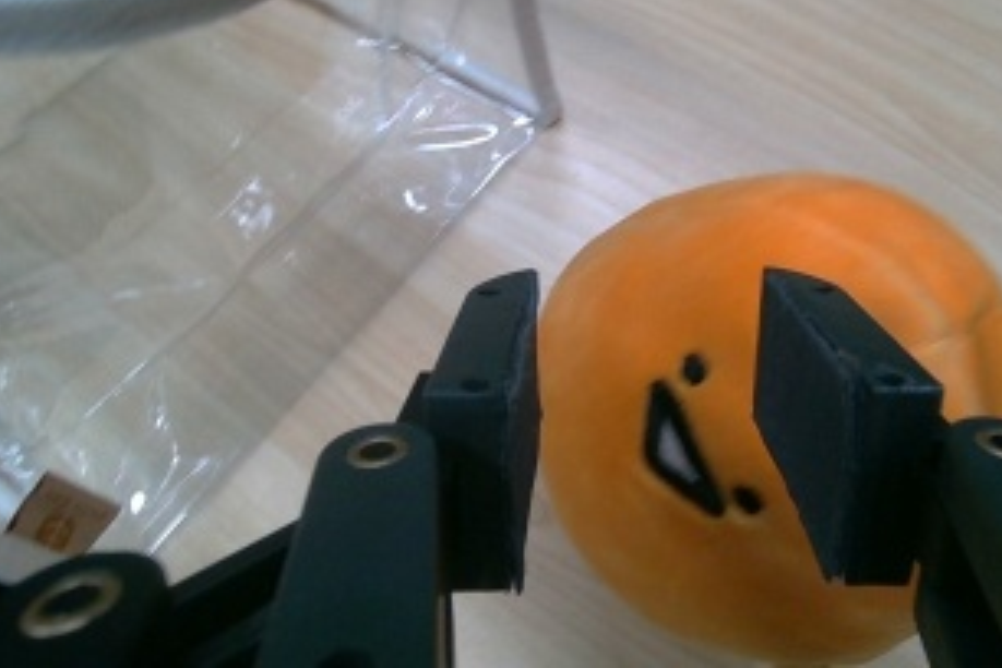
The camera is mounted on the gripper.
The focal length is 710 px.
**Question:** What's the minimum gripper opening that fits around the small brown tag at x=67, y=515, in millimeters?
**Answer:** 23 millimeters

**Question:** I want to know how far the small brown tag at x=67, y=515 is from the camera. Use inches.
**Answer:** 8.1 inches

